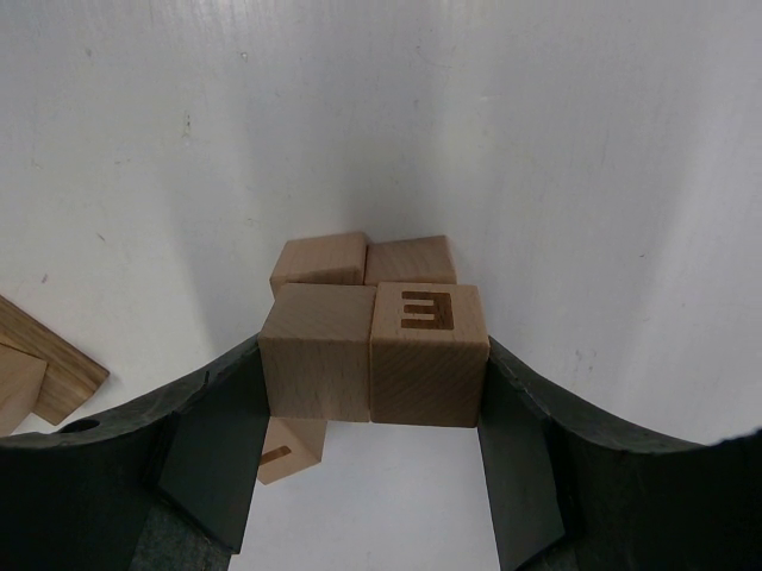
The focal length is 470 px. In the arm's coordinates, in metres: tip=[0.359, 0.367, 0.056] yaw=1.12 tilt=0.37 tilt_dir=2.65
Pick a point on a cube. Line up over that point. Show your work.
Cube: at (292, 449)
Spot straight below the gripper: (373, 341)
Error right in the picture ~ -0.035 m
Error up in the picture ~ -0.061 m
Picture right, in the arm's axes = (cos(yaw), sin(yaw)) = (cos(1.12), sin(1.12)) = (0.436, 0.900)
Picture up, in the arm's axes = (-sin(yaw), cos(yaw)) = (-0.900, 0.436)
Move = error right * picture right + error up * picture up = -0.035 * (0.436, 0.900) + (-0.061) * (-0.900, 0.436) = (0.040, -0.058) m
Target = tip + move = (0.359, 0.367) + (0.040, -0.058) = (0.399, 0.309) m
Length of the move = sqrt(0.040**2 + (-0.058)**2) = 0.070 m
Already lined up (within 0.02 m)? 0.070 >= 0.02, so no
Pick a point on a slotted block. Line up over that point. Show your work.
Slotted block: at (326, 258)
Spot straight below the gripper: (373, 341)
Error right in the picture ~ -0.016 m
Error up in the picture ~ 0.020 m
Picture right, in the arm's axes = (cos(yaw), sin(yaw)) = (cos(1.12), sin(1.12)) = (0.436, 0.900)
Picture up, in the arm's axes = (-sin(yaw), cos(yaw)) = (-0.900, 0.436)
Move = error right * picture right + error up * picture up = -0.016 * (0.436, 0.900) + 0.020 * (-0.900, 0.436) = (-0.025, -0.006) m
Target = tip + move = (0.359, 0.367) + (-0.025, -0.006) = (0.334, 0.361) m
Length of the move = sqrt((-0.025)**2 + (-0.006)**2) = 0.026 m
Already lined up (within 0.02 m)? 0.026 >= 0.02, so no
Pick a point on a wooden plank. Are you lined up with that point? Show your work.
Wooden plank: at (75, 375)
Spot straight below the gripper: (373, 341)
Error right in the picture ~ -0.127 m
Error up in the picture ~ -0.038 m
Picture right, in the arm's axes = (cos(yaw), sin(yaw)) = (cos(1.12), sin(1.12)) = (0.436, 0.900)
Picture up, in the arm's axes = (-sin(yaw), cos(yaw)) = (-0.900, 0.436)
Move = error right * picture right + error up * picture up = -0.127 * (0.436, 0.900) + (-0.038) * (-0.900, 0.436) = (-0.021, -0.131) m
Target = tip + move = (0.359, 0.367) + (-0.021, -0.131) = (0.338, 0.236) m
Length of the move = sqrt((-0.021)**2 + (-0.131)**2) = 0.133 m
Lined up (within 0.02 m)? 0.133 >= 0.02, so no
